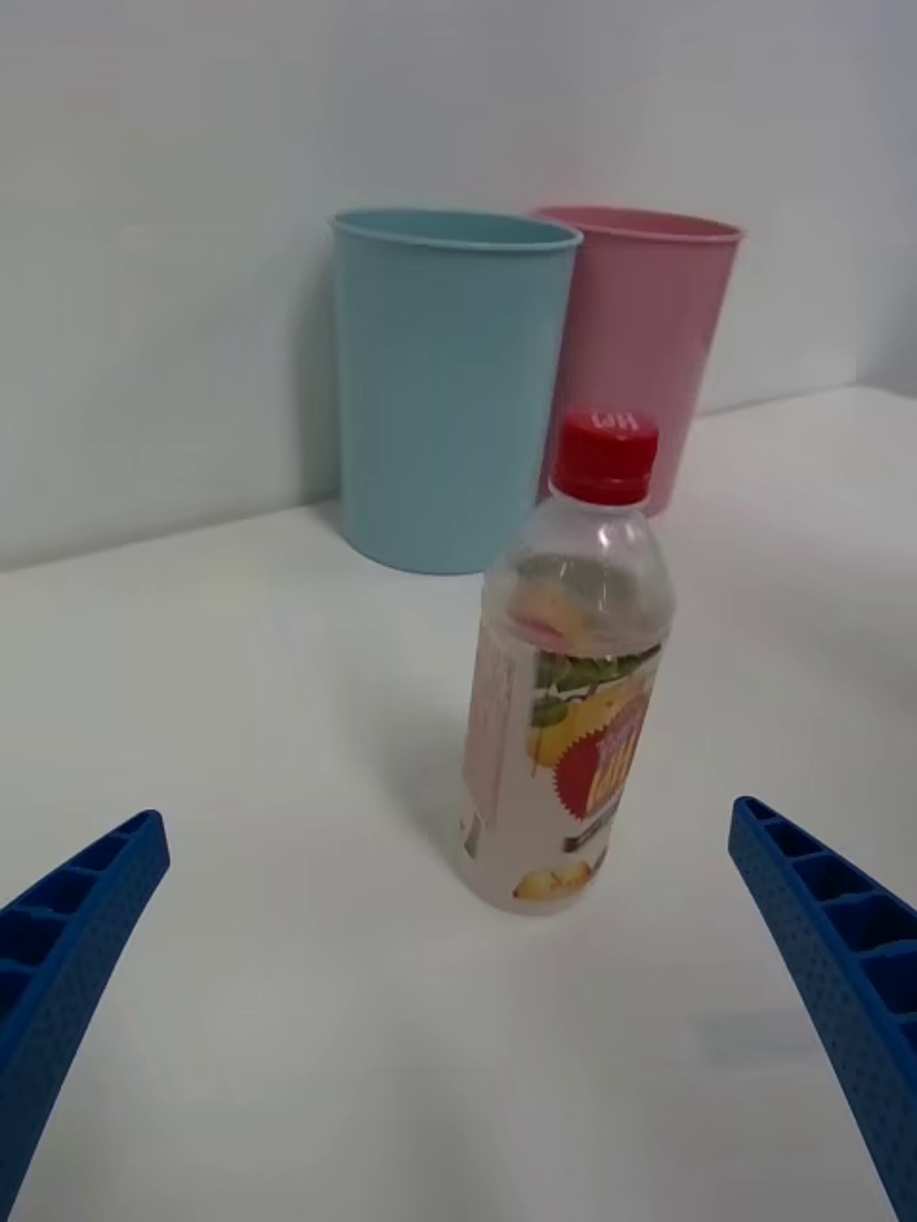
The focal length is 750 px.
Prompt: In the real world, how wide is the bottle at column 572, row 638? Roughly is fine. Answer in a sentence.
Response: It's about 63 mm across.

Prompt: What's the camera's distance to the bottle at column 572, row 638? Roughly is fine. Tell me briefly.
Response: Roughly 243 mm.

